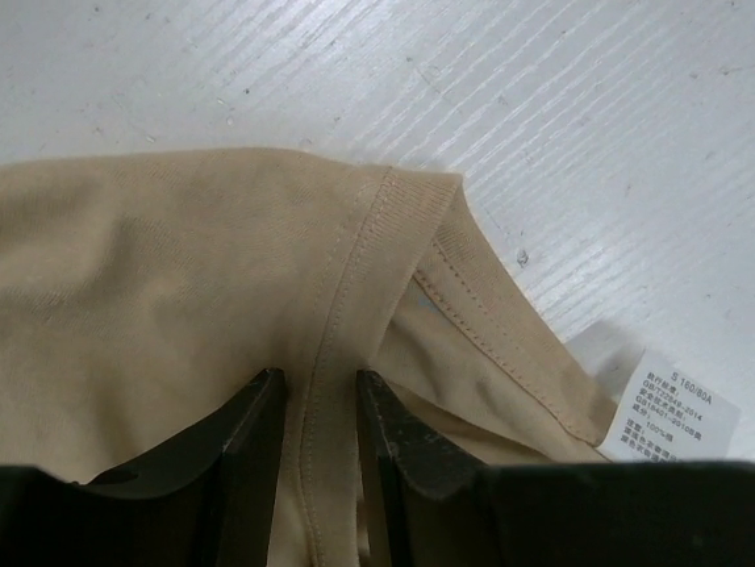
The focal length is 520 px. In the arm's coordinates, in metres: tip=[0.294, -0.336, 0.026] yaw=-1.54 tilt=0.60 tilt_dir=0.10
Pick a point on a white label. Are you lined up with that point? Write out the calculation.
White label: at (668, 417)
Spot straight below the gripper: (317, 379)
Error right in the image ≈ 0.094 m
Error up in the image ≈ -0.004 m
Image right, in the arm's axes = (cos(yaw), sin(yaw)) = (cos(-1.54), sin(-1.54)) = (0.031, -1.000)
Image up, in the arm's axes = (-sin(yaw), cos(yaw)) = (1.000, 0.031)
Move = error right * image right + error up * image up = 0.094 * (0.031, -1.000) + (-0.004) * (1.000, 0.031) = (-0.001, -0.094) m
Goal = tip + move = (0.294, -0.336) + (-0.001, -0.094) = (0.293, -0.430) m
Distance to move = sqrt((-0.001)^2 + (-0.094)^2) = 0.094 m
Lined up (within 0.02 m)? 0.094 >= 0.02, so no
